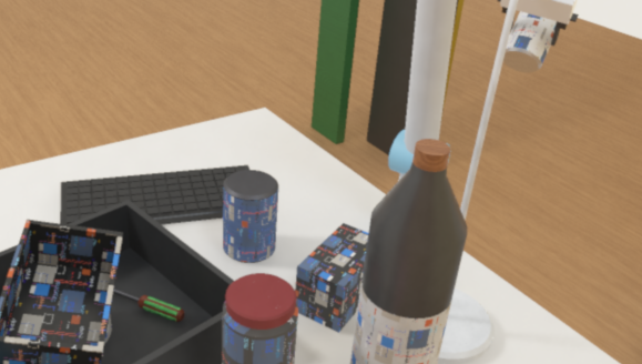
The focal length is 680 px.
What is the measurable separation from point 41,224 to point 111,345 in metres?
0.16

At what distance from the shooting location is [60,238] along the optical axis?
75.4 cm

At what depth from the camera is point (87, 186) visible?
40.33 inches

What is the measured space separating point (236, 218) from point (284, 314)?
280mm

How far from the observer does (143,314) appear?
0.82 metres

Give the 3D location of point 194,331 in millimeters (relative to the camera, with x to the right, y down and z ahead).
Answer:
(-132, 156, 704)

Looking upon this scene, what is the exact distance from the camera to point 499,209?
2807mm

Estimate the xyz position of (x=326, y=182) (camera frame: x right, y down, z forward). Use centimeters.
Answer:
(0.9, 0.1, 112.5)

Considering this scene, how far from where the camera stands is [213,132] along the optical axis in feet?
4.08

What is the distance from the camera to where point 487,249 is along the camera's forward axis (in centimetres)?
256.3

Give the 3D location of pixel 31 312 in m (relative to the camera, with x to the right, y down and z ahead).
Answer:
(-0.317, 0.143, 0.726)

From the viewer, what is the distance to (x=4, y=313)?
66.5 cm

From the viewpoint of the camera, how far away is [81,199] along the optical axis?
99.5 centimetres

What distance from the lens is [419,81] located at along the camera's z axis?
0.87m
